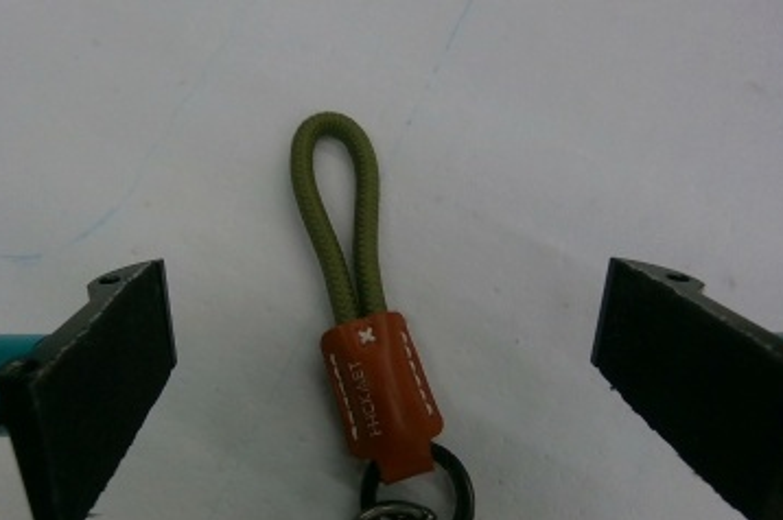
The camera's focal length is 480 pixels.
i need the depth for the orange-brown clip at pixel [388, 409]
Approx. 0.113 m.
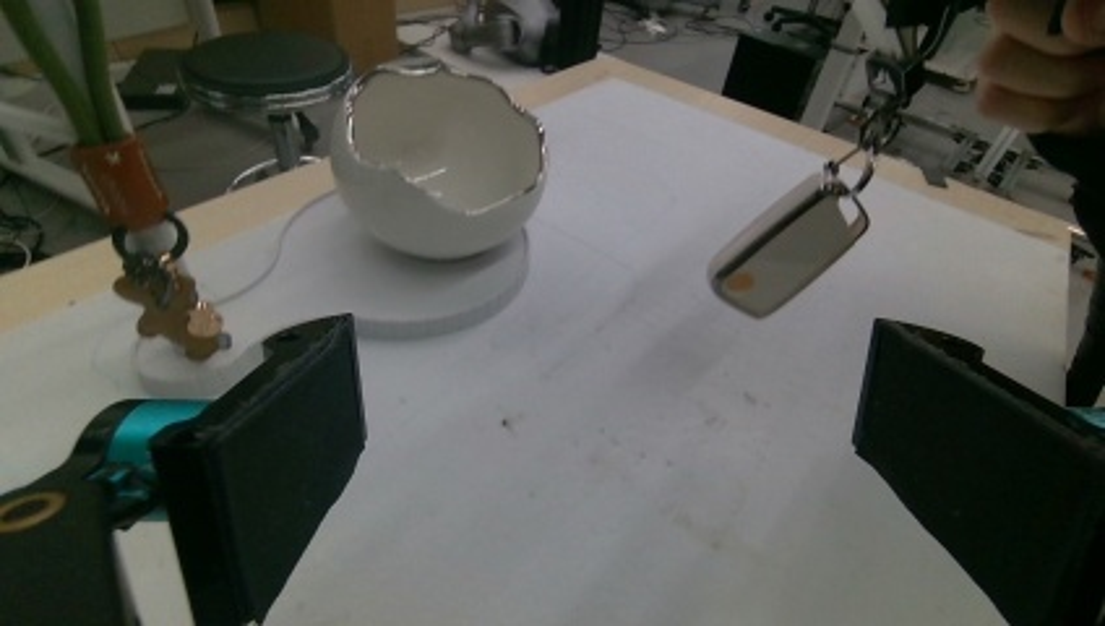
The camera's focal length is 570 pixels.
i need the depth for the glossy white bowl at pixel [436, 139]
Approx. 0.401 m.
